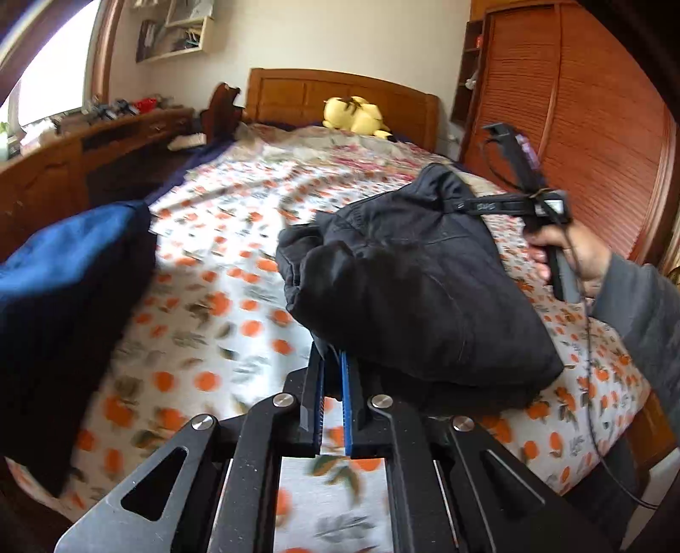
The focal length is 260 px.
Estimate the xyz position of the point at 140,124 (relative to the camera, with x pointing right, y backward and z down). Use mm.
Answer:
(-956, -840, -805)

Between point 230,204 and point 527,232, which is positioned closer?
point 527,232

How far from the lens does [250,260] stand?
337 mm

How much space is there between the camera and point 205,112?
85.7 centimetres

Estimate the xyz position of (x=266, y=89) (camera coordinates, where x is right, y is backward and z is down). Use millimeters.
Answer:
(-450, -1336, -1309)

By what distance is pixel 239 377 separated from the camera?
0.640 ft

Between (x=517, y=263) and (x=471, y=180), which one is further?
(x=471, y=180)

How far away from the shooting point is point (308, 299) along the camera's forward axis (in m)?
0.102

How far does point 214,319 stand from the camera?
244 mm

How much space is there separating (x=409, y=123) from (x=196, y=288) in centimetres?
189.6

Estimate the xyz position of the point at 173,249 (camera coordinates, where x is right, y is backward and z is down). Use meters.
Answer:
(-0.243, -0.340, -0.058)

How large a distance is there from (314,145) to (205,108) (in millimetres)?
1007

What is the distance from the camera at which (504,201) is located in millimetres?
243

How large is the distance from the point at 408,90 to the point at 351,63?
451 mm

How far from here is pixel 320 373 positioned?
0.321ft

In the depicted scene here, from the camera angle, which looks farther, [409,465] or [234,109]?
[234,109]

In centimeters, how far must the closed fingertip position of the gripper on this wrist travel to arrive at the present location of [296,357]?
10.2

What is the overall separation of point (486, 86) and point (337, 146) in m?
1.114

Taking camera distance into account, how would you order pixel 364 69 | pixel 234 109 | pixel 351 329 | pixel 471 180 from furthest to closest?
1. pixel 364 69
2. pixel 234 109
3. pixel 471 180
4. pixel 351 329

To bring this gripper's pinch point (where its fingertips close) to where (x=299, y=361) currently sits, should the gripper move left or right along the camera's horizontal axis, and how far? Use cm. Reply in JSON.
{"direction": "left", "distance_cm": 3.0}

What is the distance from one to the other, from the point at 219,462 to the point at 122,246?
24.5 cm

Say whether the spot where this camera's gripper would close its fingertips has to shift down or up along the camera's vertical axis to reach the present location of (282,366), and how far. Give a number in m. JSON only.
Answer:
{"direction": "down", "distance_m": 0.031}

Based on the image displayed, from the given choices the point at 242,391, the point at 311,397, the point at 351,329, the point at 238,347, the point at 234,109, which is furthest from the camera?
the point at 234,109

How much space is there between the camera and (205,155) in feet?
2.788

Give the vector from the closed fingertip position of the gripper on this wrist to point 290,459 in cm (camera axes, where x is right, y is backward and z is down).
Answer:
(-2.8, -1.2, 7.5)

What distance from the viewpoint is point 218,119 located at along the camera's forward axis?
0.949 meters

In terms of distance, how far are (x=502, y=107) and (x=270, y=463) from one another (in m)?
1.783
